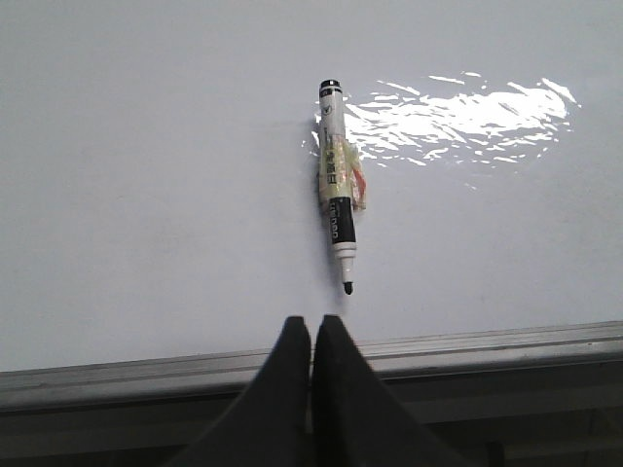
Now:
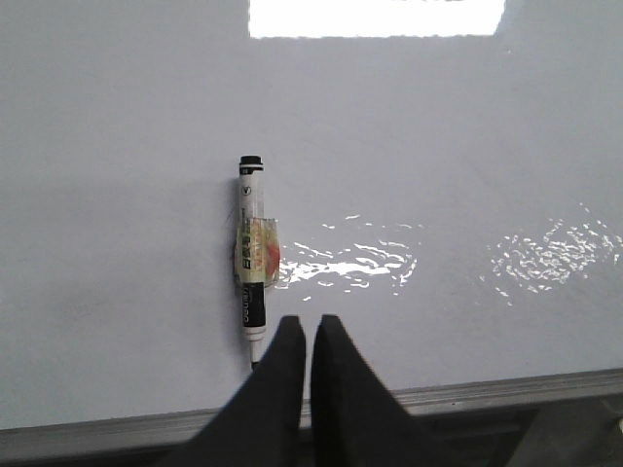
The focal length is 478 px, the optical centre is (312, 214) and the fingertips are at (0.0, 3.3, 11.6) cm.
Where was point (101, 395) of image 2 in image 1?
[191, 328]
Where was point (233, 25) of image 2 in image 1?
out of view
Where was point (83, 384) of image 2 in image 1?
[173, 317]
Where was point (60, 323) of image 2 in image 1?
[153, 256]
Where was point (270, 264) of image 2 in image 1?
[356, 185]
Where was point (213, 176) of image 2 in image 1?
[295, 116]
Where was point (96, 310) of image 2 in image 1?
[187, 243]
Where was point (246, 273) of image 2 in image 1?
[332, 188]
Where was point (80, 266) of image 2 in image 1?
[171, 201]
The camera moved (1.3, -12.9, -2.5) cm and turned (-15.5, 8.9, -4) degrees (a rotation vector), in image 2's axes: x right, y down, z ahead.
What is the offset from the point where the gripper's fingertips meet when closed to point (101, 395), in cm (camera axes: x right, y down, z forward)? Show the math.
Same point in image 1: (191, 328)
Lens distortion: small
Corrected for the turn = (191, 328) rotated by (15.5, -8.9, 4) degrees = (109, 187)
Parallax in y = 187 - 395 = -208 px
Pixels from centre = 187 - 214 = -27 px
Depth = (focal length * move down - pixels from centre * move ahead) / parallax = (478 * (-12.9) - (-27) * (-2.5)) / (-208) = (-6166.2 - 67.5) / (-208) = -6233.7 / (-208) = 30.0 cm
Right of the camera ≈ -13.0 cm
Down from the camera ≈ 11.2 cm
From the fingertips = (right, down, depth) - fingertips = (-13.0, 11.2, 30.0) - (0.0, 3.3, 11.6) = (-13.0, 7.9, 18.4) cm
Between the fingers? no
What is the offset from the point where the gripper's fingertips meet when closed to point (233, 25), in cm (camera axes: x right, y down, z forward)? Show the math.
Same point in image 1: out of view, so can't triangulate
Estimated depth ≈ 32.6 cm
Right of the camera ≈ -5.3 cm
Down from the camera ≈ -12.7 cm
From the fingertips = (right, down, depth) - fingertips = (-5.3, -12.7, 32.6) - (0.0, 3.3, 11.6) = (-5.3, -16.0, 21.0) cm
Between the fingers? no
